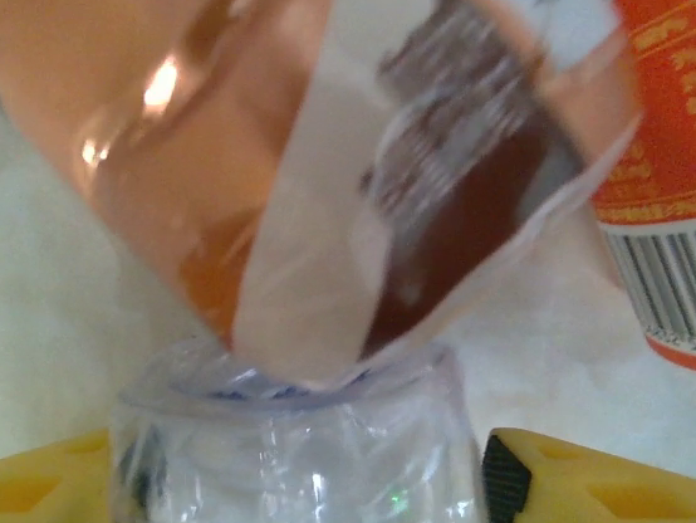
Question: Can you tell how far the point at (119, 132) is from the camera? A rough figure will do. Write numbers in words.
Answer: two inches

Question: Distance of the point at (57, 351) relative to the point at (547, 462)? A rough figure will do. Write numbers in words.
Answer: three inches

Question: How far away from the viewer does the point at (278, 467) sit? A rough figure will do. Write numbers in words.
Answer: three inches

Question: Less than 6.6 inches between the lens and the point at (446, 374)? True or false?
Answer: true

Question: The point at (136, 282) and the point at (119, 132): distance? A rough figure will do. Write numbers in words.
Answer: two inches

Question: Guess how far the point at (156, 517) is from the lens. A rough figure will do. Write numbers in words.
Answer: three inches

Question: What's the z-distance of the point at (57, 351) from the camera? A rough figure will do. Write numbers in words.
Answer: four inches

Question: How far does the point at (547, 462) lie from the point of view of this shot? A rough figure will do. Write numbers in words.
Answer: three inches

